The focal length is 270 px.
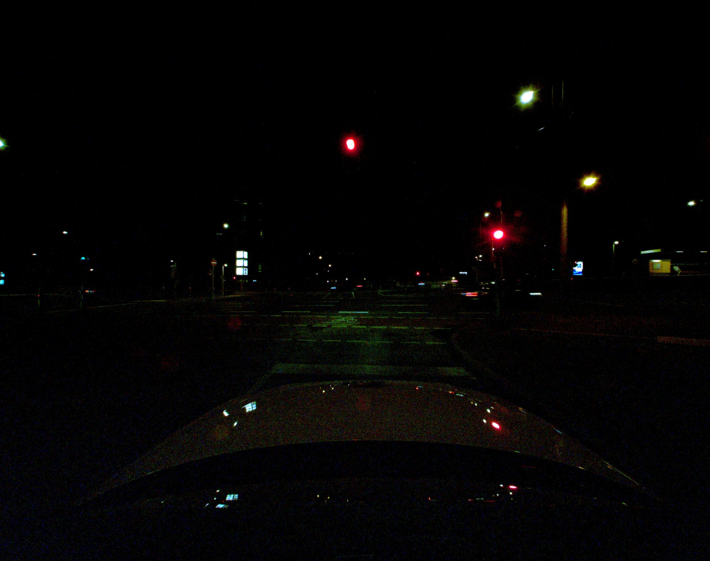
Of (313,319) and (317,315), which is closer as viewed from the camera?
(313,319)

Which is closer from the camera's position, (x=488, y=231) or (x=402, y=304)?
(x=402, y=304)

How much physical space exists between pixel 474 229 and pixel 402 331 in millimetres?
47828

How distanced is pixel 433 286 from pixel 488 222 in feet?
83.7

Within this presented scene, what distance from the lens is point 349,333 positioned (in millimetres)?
7803

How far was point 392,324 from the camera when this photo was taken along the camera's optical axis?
966 centimetres

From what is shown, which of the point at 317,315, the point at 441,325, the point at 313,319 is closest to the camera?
the point at 441,325

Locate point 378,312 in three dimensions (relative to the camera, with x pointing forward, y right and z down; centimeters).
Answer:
(1341, 94, 166)

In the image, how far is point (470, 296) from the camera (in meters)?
14.5

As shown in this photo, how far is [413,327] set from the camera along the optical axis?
908cm

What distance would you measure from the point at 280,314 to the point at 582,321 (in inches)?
459

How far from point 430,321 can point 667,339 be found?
5924 mm

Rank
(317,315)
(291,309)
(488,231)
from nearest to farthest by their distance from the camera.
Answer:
(317,315)
(291,309)
(488,231)

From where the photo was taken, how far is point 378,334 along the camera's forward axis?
7.84 m

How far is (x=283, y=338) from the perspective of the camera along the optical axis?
712 centimetres

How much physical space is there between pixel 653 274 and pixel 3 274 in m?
112

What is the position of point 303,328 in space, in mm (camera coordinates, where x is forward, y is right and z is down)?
(8869, -1893, 1613)

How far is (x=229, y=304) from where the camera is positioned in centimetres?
2086

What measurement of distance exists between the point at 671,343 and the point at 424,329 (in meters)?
5.47

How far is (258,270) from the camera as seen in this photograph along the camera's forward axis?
5917 centimetres

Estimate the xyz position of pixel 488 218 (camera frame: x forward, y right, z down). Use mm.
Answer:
(49228, 23810, -11028)

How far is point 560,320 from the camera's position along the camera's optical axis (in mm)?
9104

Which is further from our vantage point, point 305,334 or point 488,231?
point 488,231
